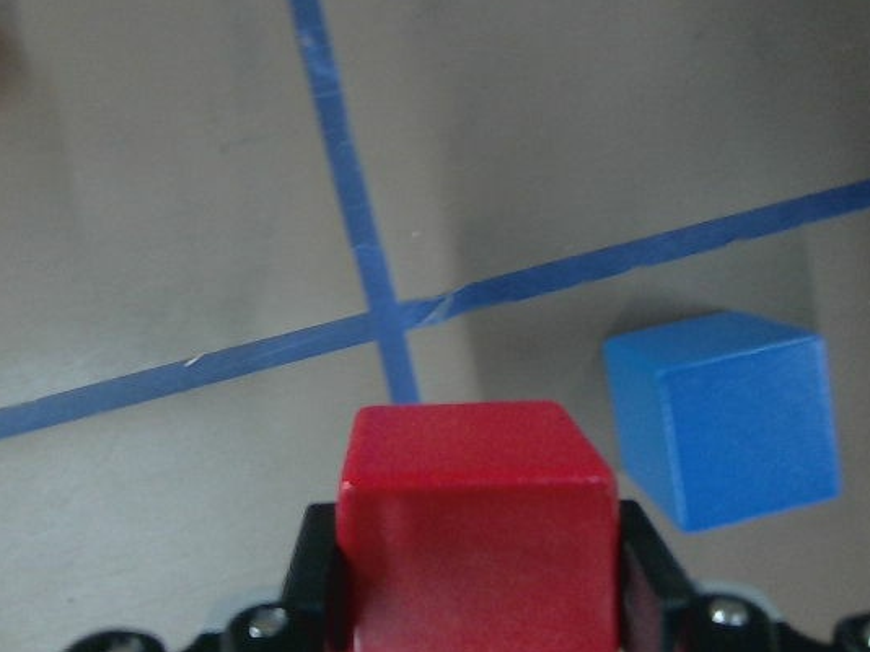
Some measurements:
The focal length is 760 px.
(1) A bar sliding in from the right side of the image would reach which one last, the red block seen at x=479, y=514 or the blue block seen at x=722, y=395?
Solution: The red block
(2) Starting at the red block seen at x=479, y=514 in the picture, which direction, left or right, leads horizontally to the blue block seen at x=722, y=395?
Solution: Right
(3) Suppose the lens is sharp at the distance of the blue block seen at x=722, y=395. Is the red block seen at x=479, y=514 blurry from being behind the focus or in front of the focus?
Solution: In front of the focus
